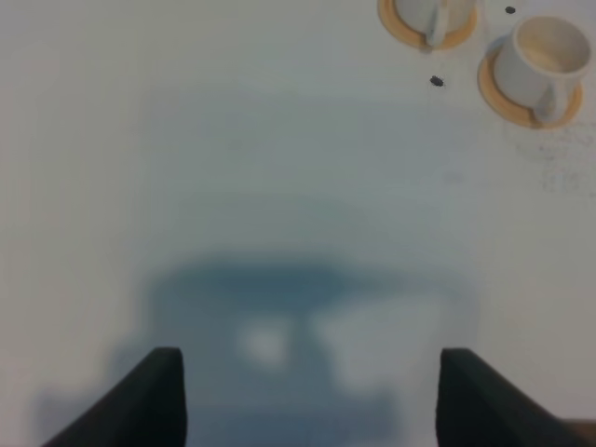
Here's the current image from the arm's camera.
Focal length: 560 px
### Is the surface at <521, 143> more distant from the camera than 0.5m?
no

